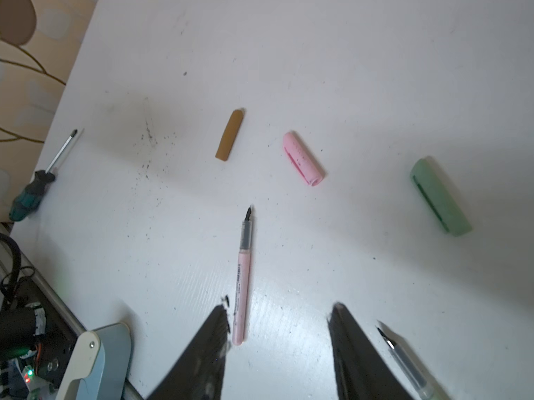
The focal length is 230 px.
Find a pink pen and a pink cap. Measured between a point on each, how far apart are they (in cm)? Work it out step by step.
Pink pen: at (246, 239), depth ≈ 24.0 cm
Pink cap: at (311, 173), depth ≈ 22.0 cm
Offset across the image ≈ 8.9 cm
Depth offset = 24.0 − 22.0 = 2.0 cm
Total distance = √(offset across the image² + depth offset²) = √(8.9² + 2.0²) = 9.1 cm
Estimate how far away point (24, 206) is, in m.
0.432
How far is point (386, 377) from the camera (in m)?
0.060
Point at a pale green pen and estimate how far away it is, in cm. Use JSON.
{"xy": [420, 383], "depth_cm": 16.4}
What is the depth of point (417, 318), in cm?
17.5
